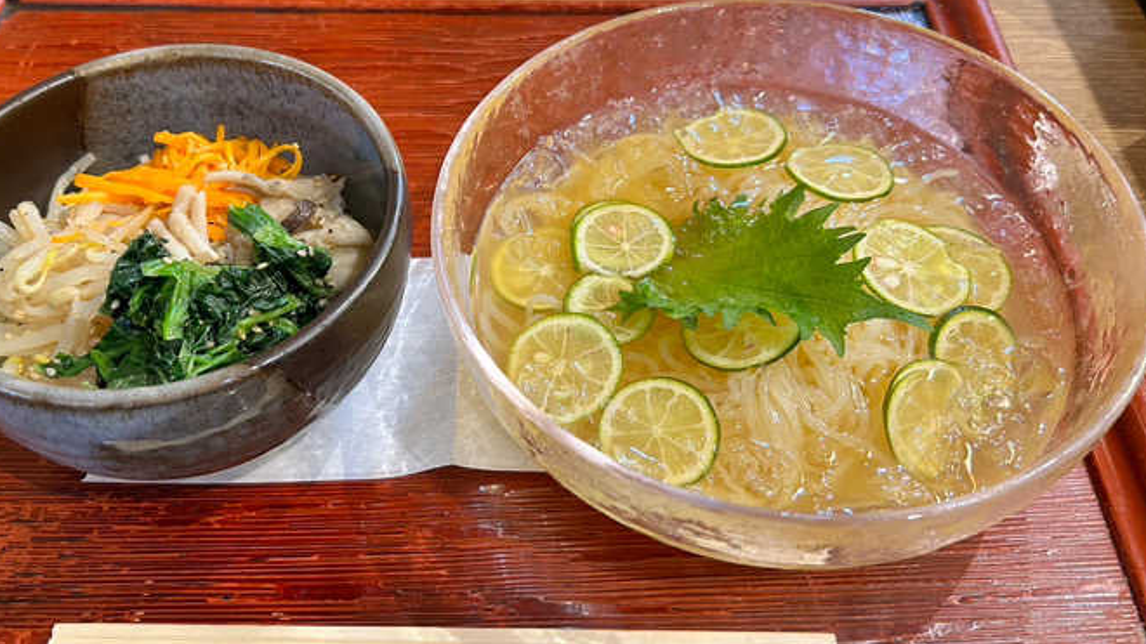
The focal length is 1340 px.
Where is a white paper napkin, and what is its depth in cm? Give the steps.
Location: (395, 412)
Edge pixels: (89, 481), (471, 381)
Span in pixels = √((471 − 89)² + (481 − 381)²) = 395 px
True span ≈ 11.2 cm
Distance = focal length × true span ÷ span in pixels = 1340 × 11.2 ÷ 395 = 38.0 cm
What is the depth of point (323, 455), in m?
0.376
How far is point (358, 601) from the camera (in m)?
0.352
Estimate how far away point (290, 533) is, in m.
0.363
